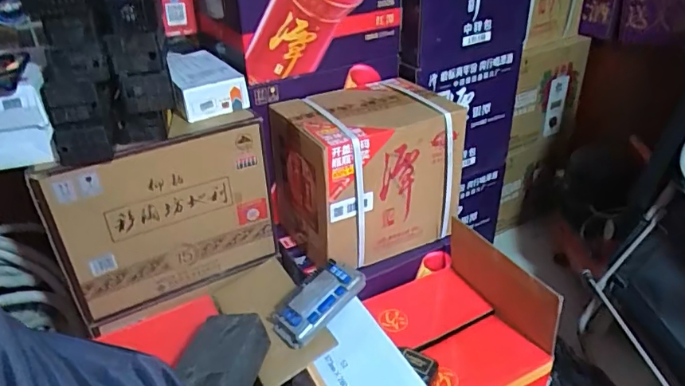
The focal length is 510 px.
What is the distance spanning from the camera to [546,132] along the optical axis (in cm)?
152.3

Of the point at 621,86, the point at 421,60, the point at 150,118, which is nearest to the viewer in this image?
the point at 150,118

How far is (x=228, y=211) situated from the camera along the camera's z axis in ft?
3.143

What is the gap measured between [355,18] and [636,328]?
32.63 inches

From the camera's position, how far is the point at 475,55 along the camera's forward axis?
114.2cm

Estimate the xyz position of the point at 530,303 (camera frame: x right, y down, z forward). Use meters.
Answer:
(0.326, 0.191, 0.876)

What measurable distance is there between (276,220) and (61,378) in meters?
0.831

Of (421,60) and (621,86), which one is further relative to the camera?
(621,86)

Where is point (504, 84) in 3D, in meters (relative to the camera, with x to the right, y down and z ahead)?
(0.398, -0.267, 1.243)

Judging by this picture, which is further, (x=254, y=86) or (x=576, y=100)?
(x=576, y=100)

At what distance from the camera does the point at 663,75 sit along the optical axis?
1226 millimetres

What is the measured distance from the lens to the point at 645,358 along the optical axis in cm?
100.5

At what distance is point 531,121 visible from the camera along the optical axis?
146.7cm

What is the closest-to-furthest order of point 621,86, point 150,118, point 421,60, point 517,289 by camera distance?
point 150,118, point 517,289, point 421,60, point 621,86

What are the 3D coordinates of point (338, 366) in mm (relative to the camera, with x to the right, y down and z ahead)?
(-7, 284, 831)

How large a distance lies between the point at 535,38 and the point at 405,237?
29.02 inches

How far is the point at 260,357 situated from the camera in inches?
33.91

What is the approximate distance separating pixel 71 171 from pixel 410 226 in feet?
2.003

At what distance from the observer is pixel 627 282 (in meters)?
1.006

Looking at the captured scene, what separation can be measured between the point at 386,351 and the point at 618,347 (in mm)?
601

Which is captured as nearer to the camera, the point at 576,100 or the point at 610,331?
the point at 610,331

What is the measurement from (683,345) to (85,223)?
3.401 ft

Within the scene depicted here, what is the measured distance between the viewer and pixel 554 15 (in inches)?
53.86
